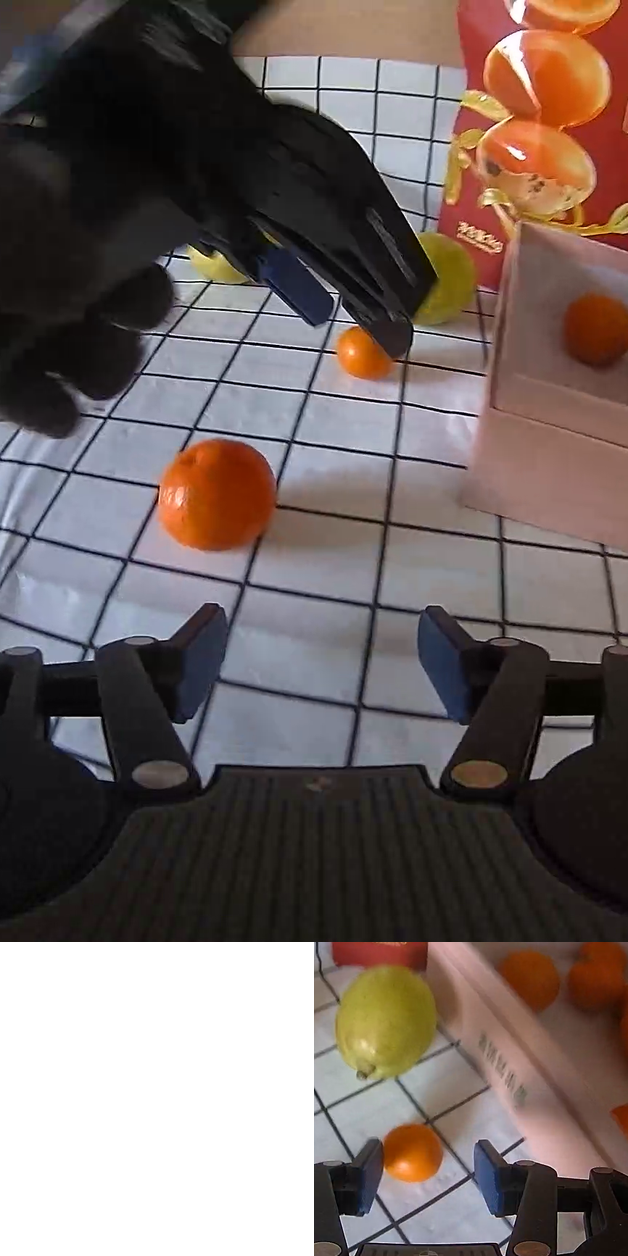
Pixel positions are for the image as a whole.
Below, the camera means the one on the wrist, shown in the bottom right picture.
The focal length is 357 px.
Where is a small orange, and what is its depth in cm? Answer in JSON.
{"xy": [413, 1152], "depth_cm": 16.2}
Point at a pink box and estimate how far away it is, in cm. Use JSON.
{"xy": [502, 1076], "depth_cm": 19.4}
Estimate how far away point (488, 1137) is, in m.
0.193
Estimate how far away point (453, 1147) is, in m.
0.189
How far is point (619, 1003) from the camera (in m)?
0.238
